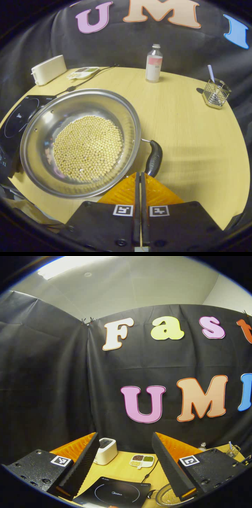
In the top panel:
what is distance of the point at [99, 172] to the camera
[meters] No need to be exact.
Roughly 0.20 meters

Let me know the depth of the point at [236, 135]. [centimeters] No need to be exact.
Roughly 24 centimeters

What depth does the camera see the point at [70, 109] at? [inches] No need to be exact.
Roughly 11 inches

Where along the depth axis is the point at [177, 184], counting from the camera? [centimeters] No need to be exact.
Roughly 18 centimeters

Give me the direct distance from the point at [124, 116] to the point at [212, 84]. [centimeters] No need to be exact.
Roughly 36 centimeters

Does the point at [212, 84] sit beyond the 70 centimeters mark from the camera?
No

